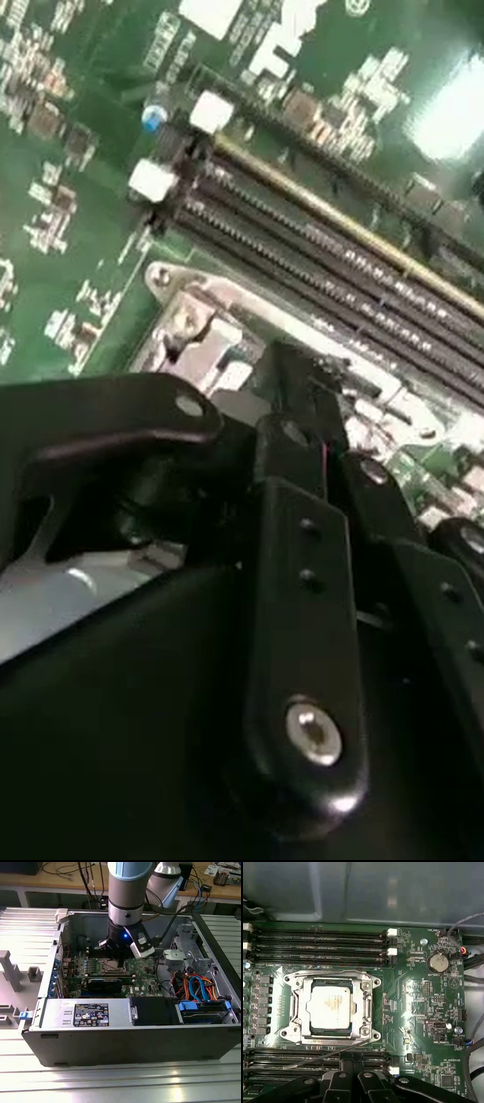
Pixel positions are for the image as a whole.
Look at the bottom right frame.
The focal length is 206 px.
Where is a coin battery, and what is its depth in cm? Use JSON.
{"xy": [439, 962], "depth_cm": 21.7}
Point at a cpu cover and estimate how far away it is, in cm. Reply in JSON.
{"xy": [293, 1010], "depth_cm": 20.9}
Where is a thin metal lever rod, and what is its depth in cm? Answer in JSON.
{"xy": [329, 1054], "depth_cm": 20.6}
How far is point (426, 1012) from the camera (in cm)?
21.6
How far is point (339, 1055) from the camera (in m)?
0.205
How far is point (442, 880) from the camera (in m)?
0.146
